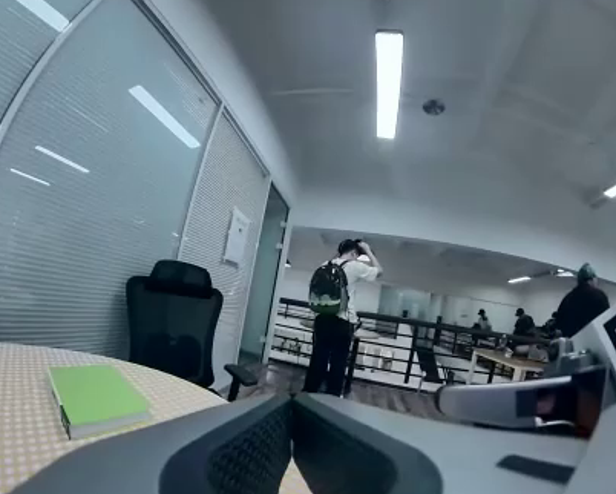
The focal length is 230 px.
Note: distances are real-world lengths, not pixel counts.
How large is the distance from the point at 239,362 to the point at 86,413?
2615mm

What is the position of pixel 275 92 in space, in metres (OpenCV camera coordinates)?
(-0.316, -1.646, 2.270)

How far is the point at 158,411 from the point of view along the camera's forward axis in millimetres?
338

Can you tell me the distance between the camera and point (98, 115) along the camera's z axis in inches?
29.15

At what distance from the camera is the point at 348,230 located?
132.46 inches

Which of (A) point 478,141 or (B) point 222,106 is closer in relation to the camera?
(B) point 222,106

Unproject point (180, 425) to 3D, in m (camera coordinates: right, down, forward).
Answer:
(-0.044, 0.061, 0.058)

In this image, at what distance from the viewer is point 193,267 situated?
44.34 inches

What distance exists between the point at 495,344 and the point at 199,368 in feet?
14.589

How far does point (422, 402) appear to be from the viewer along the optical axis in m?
2.306

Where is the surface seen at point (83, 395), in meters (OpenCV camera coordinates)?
(-0.416, 0.262, 0.259)

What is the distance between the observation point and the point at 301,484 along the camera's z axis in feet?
0.799

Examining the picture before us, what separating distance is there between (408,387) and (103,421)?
3480mm

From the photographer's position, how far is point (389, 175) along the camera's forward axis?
338.8 centimetres

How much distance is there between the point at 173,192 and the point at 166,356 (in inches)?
37.44

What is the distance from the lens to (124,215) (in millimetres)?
950

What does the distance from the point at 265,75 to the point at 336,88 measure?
723 mm

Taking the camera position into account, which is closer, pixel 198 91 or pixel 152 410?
pixel 152 410

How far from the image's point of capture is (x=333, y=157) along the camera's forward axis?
3400 mm

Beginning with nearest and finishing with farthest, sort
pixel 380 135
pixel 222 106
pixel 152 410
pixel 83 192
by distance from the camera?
pixel 152 410 < pixel 83 192 < pixel 222 106 < pixel 380 135

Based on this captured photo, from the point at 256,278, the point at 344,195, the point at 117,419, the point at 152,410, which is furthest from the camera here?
the point at 344,195

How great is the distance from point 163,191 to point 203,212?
39.1 centimetres

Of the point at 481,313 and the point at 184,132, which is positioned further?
the point at 481,313
